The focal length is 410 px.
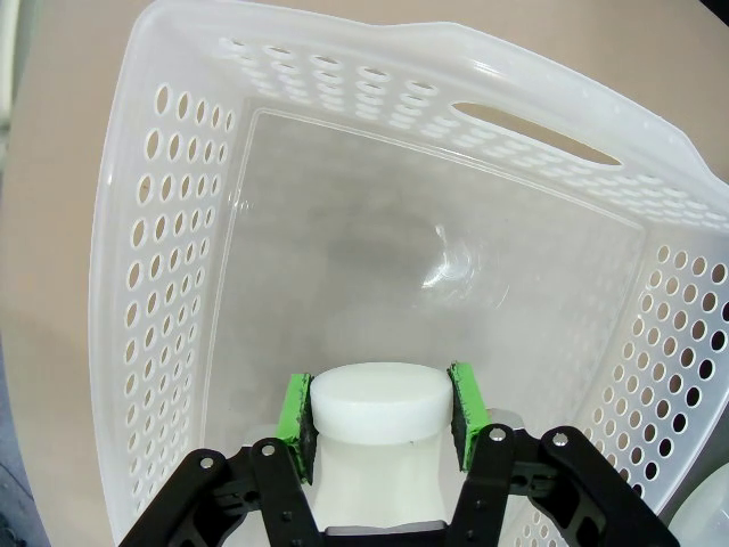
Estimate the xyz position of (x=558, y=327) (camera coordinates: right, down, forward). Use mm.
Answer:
(89, 22, 174)

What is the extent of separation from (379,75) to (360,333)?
10.9 cm

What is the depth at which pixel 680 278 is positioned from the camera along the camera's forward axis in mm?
141

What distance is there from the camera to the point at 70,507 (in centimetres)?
20.6

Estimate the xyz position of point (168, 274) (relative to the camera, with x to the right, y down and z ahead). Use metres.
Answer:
(-0.064, -0.002, 0.125)

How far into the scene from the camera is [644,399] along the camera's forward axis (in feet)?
0.485

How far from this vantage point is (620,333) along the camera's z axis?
0.566 feet

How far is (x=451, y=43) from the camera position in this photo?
0.077m

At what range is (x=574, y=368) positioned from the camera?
7.09 inches

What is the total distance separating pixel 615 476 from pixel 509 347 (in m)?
0.097

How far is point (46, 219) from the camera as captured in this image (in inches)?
6.23

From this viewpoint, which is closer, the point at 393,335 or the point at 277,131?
the point at 277,131

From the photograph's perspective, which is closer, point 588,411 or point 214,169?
point 214,169

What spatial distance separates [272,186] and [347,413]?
9.0cm

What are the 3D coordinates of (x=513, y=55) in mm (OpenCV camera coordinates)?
(33, -49, 77)

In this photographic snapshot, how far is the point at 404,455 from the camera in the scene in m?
0.130

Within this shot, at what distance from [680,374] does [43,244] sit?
11.67 inches

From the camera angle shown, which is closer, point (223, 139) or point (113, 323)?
point (113, 323)

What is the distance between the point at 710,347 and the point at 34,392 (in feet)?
1.110

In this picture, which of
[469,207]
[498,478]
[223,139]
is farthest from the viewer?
[469,207]

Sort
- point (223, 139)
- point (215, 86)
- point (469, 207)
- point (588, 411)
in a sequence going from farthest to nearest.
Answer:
point (588, 411), point (469, 207), point (223, 139), point (215, 86)

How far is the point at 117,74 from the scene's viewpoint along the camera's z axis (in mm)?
144

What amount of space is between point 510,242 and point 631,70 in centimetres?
10.5
